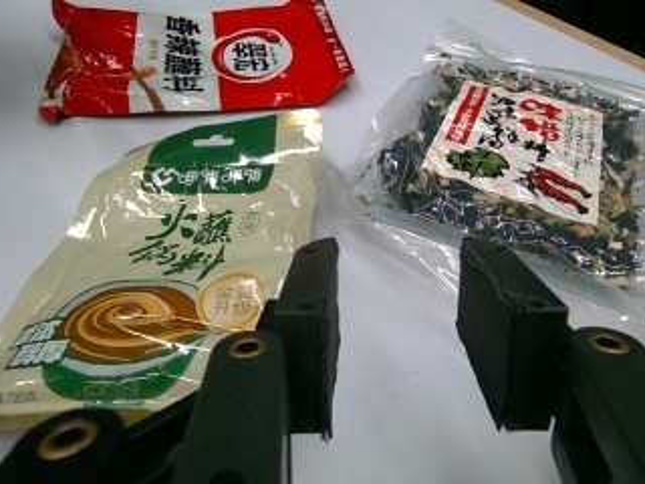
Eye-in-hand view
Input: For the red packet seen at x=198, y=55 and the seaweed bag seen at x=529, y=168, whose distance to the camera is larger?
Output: red packet
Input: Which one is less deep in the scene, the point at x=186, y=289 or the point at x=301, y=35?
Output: point at x=186, y=289
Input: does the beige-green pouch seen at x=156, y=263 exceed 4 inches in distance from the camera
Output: yes
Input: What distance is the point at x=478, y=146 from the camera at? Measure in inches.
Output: 10
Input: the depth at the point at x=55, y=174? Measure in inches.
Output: 11
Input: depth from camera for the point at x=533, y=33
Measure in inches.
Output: 16
